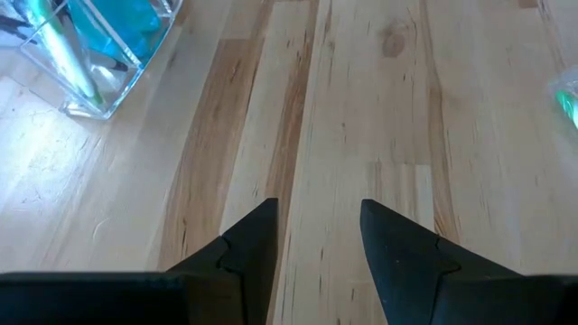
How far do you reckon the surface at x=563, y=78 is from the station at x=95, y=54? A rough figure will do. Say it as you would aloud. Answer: three hundred sixty-four millimetres
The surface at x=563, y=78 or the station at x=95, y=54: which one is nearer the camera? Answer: the surface at x=563, y=78
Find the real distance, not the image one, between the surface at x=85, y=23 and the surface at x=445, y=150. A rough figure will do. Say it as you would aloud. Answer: two hundred ninety-four millimetres
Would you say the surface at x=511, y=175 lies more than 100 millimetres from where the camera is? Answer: yes
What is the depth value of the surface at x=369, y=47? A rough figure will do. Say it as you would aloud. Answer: two hundred forty-one millimetres
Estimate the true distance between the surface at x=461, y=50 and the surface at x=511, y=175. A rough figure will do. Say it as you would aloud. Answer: one hundred eight millimetres
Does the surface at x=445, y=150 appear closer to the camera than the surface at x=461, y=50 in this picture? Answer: yes
